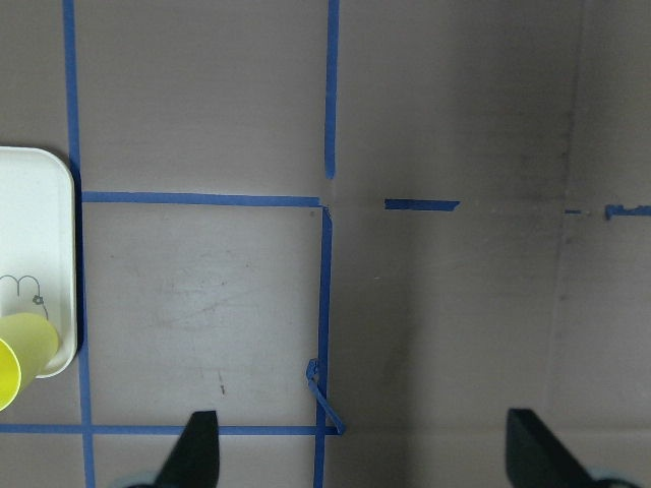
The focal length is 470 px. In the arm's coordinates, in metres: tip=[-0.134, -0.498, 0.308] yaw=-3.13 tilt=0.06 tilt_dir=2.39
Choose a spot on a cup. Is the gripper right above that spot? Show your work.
Cup: at (27, 338)
Where the gripper would land: (328, 259)
Offset right in the image ~ -0.267 m
Offset up in the image ~ -0.058 m
Image right, in the arm's axes = (cos(yaw), sin(yaw)) = (cos(-3.13), sin(-3.13)) = (-1.000, -0.012)
Image up, in the arm's axes = (-sin(yaw), cos(yaw)) = (0.012, -1.000)
Move = offset right * image right + offset up * image up = -0.267 * (-1.000, -0.012) + (-0.058) * (0.012, -1.000) = (0.266, 0.061) m
New position = tip + move = (-0.134, -0.498) + (0.266, 0.061) = (0.132, -0.437) m
Length of the move = sqrt(0.266**2 + 0.061**2) = 0.273 m
Lined up (within 0.02 m)? 0.273 >= 0.02, so no
